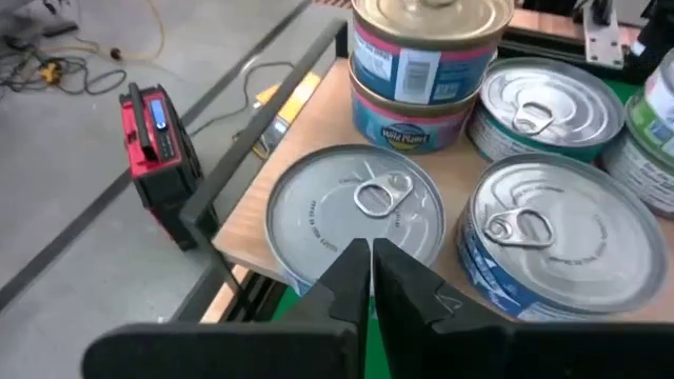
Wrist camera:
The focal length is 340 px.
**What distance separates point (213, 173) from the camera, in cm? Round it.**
The z-distance from the camera to point (213, 173) is 17 centimeters.

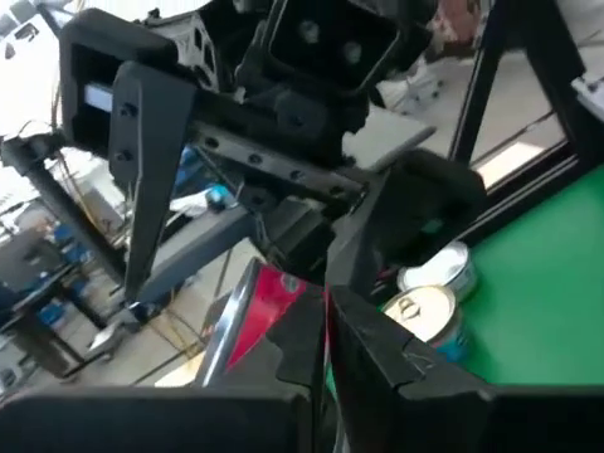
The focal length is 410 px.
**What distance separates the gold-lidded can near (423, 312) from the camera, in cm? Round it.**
The z-distance from the camera to the gold-lidded can near (423, 312) is 39 centimeters.

